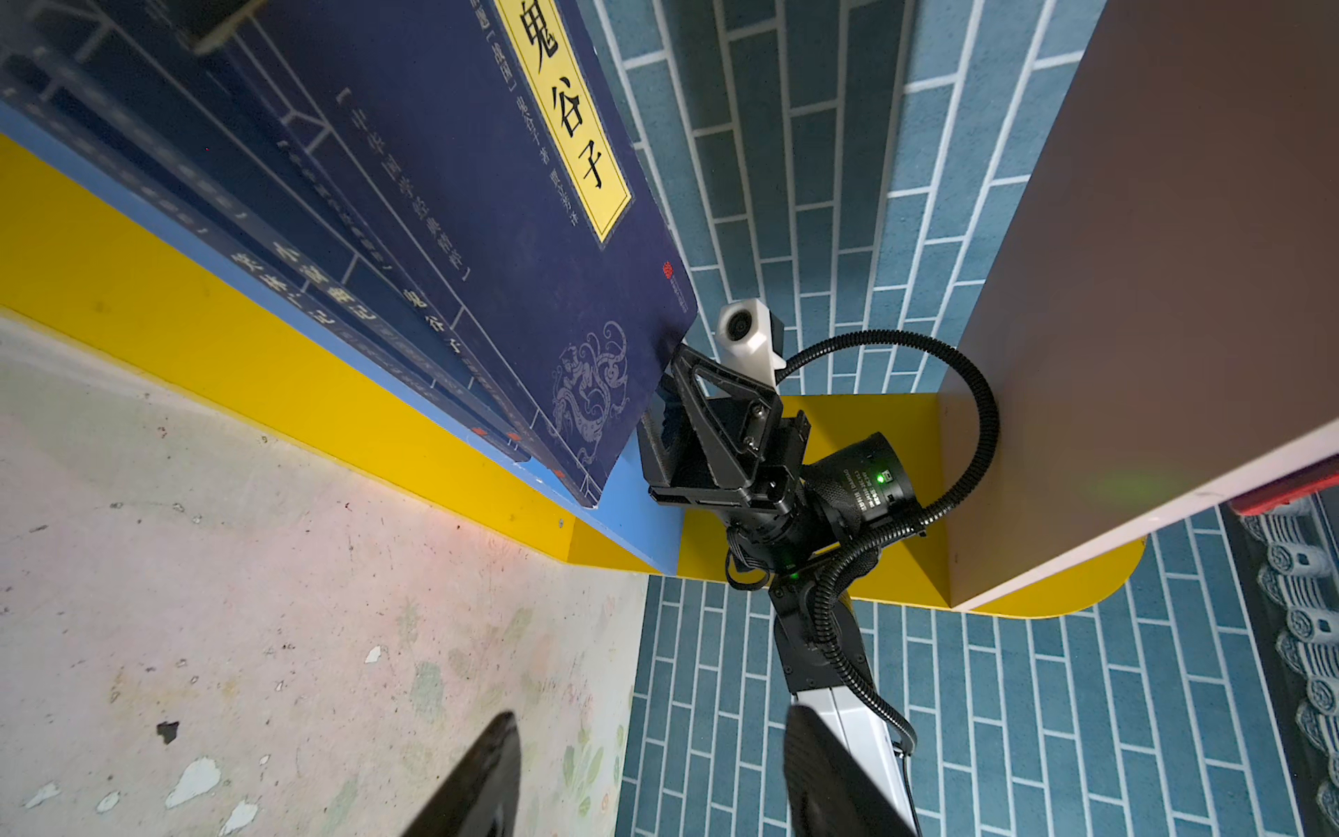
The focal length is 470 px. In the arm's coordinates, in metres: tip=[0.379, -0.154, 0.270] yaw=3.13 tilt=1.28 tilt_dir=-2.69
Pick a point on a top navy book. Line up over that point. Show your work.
Top navy book: at (448, 217)
Going straight down, the gripper lands at: (9, 592)
Gap right in the picture ≈ 0.020 m
Gap up in the picture ≈ 0.110 m
Picture right, in the arm's axes = (cos(yaw), sin(yaw)) = (cos(3.13), sin(3.13)) = (-1.000, 0.012)
Picture up, in the arm's axes = (-sin(yaw), cos(yaw)) = (-0.012, -1.000)
Move = gap right × picture right + gap up × picture up = 0.020 × (-1.000, 0.012) + 0.110 × (-0.012, -1.000) = (-0.021, -0.110) m
Goal = tip + move = (0.379, -0.154) + (-0.021, -0.110) = (0.358, -0.264) m
Length of the move = √((-0.021)² + (-0.110)²) = 0.112 m
Lined up before moving (within 0.02 m)? 0.112 ≥ 0.02, so no
